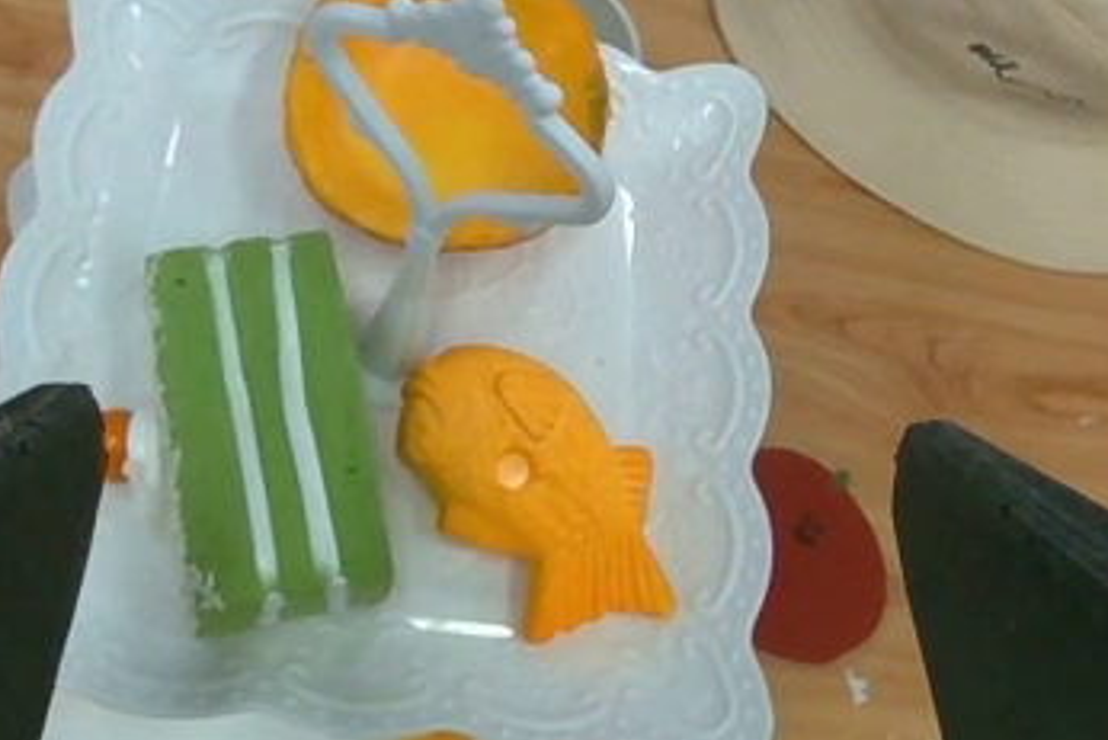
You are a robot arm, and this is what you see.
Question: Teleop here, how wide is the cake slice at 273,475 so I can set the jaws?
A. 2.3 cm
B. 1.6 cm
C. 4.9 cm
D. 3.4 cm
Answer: D

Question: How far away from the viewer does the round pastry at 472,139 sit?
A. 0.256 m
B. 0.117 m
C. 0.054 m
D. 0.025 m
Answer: A

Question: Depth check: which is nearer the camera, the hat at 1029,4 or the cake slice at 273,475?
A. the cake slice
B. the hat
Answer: A

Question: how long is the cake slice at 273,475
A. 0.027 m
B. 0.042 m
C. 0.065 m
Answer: C

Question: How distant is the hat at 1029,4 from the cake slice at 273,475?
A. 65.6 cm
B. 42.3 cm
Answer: B

